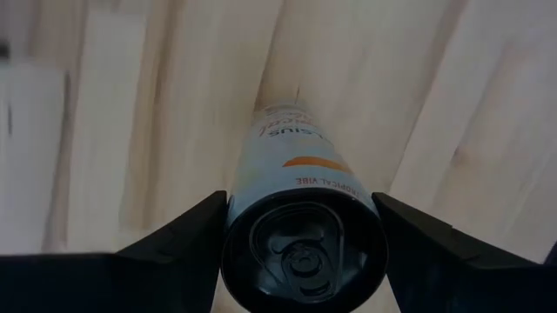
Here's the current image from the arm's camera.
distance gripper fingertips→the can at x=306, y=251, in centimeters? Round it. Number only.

2

